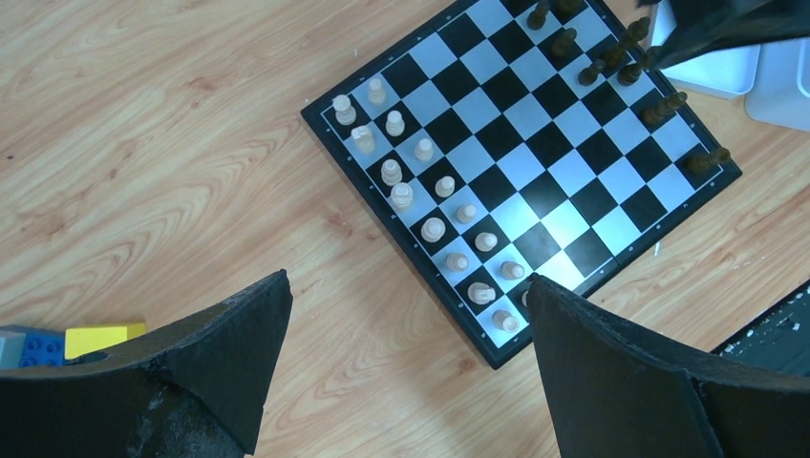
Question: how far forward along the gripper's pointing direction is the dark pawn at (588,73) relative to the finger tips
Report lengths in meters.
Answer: 0.252

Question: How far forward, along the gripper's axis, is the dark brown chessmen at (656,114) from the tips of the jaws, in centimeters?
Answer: 22.3

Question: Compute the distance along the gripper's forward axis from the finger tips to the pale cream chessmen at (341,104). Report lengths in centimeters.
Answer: 20.9

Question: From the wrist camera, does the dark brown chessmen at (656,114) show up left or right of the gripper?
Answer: right

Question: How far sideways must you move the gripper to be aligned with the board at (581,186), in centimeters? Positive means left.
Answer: -14.9

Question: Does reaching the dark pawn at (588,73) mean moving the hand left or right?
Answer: right

